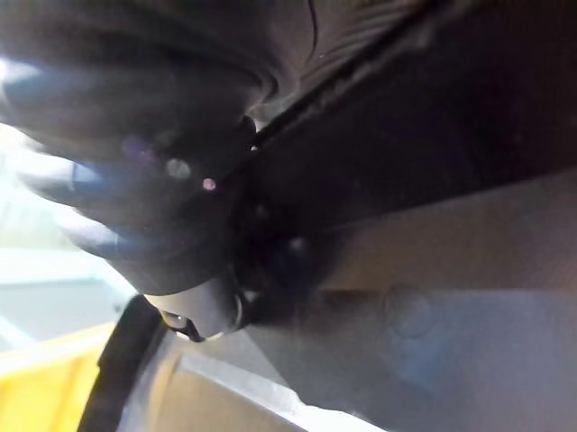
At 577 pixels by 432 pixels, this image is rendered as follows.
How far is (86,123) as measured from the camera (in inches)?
1.78

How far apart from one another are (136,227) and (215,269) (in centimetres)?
2.9

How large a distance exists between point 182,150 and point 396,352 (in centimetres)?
7.8

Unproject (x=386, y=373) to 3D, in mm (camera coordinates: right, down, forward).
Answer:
(31, 43, 82)

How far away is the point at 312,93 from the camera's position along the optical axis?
0.090m

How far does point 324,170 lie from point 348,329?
0.180ft

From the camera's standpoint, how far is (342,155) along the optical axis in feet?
0.290

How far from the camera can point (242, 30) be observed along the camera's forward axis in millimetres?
49

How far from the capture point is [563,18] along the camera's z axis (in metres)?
0.062

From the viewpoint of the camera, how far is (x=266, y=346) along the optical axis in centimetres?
9.9

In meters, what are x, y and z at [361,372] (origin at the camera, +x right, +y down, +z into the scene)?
(0.025, 0.046, 0.088)

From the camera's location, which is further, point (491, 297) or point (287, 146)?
point (287, 146)

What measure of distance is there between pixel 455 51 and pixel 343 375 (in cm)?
9.8

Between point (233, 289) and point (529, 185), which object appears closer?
point (529, 185)

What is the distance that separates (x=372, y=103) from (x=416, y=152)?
0.063 feet

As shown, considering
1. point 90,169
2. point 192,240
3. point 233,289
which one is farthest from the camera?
point 233,289

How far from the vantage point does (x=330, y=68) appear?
82 mm

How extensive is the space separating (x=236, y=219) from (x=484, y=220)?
0.071 m

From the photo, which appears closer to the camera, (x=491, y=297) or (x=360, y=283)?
(x=491, y=297)

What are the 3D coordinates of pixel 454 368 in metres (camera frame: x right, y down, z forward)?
(0.039, 0.032, 0.063)

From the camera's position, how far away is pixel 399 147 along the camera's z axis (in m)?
0.079

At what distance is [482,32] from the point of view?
6.3 centimetres

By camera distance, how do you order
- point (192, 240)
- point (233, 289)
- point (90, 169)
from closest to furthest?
point (90, 169)
point (192, 240)
point (233, 289)
